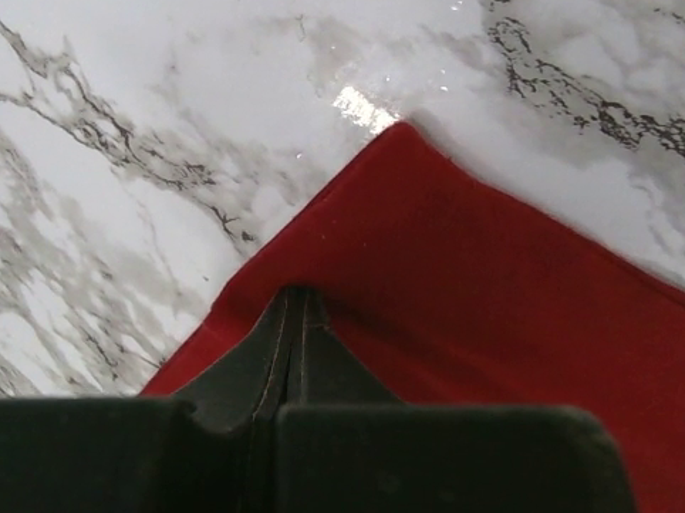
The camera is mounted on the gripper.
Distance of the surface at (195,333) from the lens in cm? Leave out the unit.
17.7
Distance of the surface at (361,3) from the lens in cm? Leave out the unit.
11.6
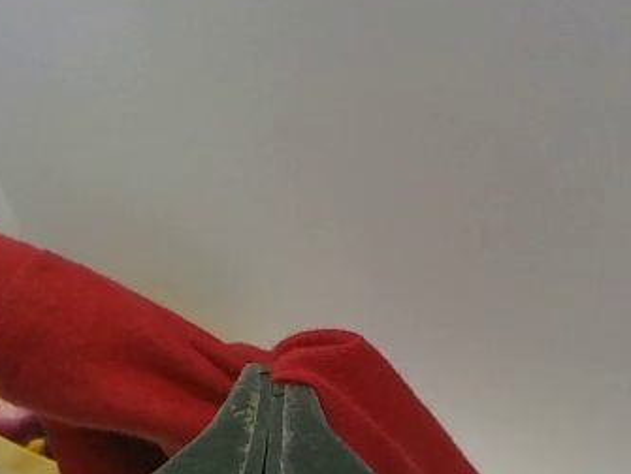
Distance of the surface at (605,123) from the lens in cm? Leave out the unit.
51.2
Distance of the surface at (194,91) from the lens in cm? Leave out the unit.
69.6
